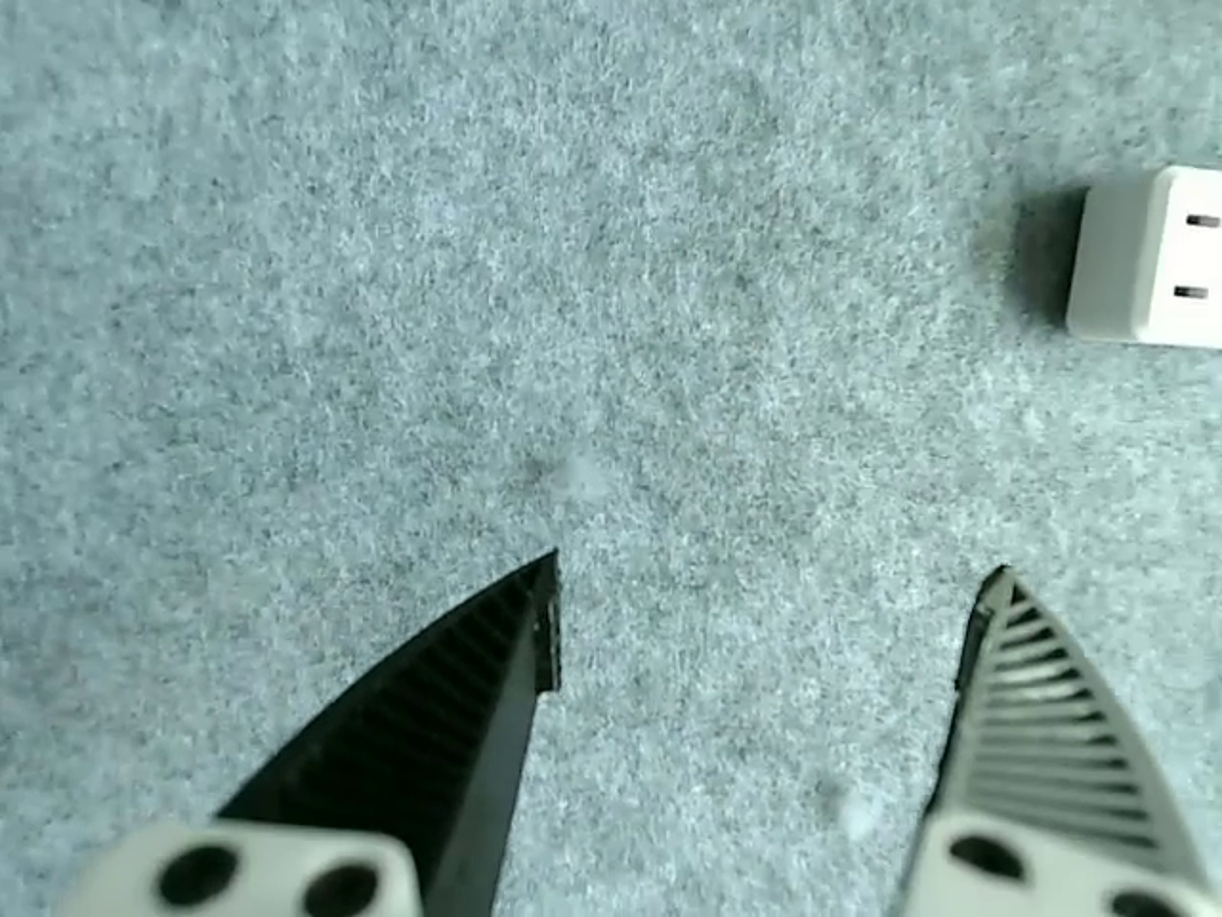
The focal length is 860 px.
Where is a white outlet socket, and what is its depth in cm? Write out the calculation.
Position in the image: (1150, 258)
Endpoints: (1143, 172), (1143, 342)
Apparent size = 342 - 172 = 170 px
Physical size: about 2.9 cm
Depth = focal length * physical size / apparent size = 860 * 2.9 / 170 = 14.7 cm
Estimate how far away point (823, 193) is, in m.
0.158
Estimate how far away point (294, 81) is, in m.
0.148
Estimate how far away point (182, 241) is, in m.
0.151
